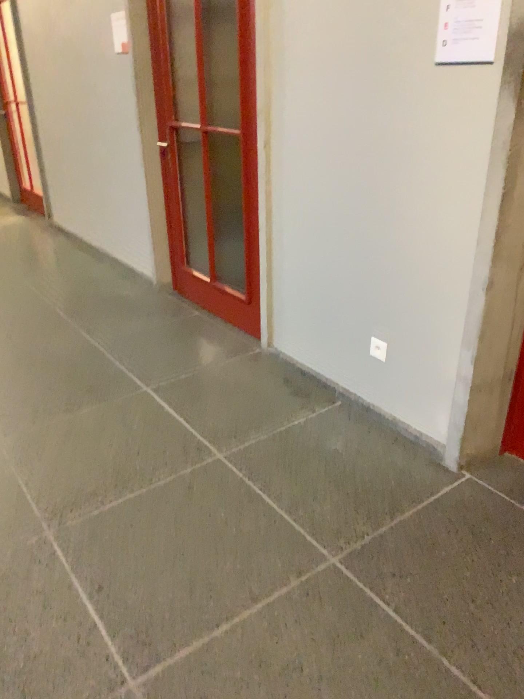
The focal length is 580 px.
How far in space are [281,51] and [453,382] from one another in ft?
5.00

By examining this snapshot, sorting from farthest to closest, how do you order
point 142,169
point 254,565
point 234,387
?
1. point 142,169
2. point 234,387
3. point 254,565

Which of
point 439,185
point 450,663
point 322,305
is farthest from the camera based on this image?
point 322,305

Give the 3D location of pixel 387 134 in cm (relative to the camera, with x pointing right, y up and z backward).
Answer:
(46, 75, -208)

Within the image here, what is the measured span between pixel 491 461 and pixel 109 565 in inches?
57.1

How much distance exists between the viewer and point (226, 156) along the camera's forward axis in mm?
3887

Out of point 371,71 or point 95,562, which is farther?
point 371,71

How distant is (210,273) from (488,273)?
7.69ft

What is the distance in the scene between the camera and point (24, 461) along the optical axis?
2.32m

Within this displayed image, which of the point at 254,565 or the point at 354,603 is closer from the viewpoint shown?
the point at 354,603

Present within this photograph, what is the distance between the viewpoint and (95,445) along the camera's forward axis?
7.93ft

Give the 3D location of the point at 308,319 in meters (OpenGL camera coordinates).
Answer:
(0.23, 0.11, -2.77)

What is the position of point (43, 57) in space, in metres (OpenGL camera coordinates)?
(-1.79, 2.35, -4.77)

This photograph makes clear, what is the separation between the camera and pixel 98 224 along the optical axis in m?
4.80

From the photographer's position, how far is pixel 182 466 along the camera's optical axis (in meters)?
2.29

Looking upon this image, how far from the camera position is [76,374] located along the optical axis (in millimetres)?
2986

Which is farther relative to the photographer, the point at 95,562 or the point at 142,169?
the point at 142,169

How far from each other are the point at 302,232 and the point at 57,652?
186 cm

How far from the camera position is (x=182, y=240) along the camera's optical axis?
3.85 m

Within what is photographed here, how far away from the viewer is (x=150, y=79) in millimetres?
3447

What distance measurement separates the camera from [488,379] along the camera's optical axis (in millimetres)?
2053

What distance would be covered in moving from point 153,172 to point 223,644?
2.89m

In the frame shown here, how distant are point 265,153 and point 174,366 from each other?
117 centimetres
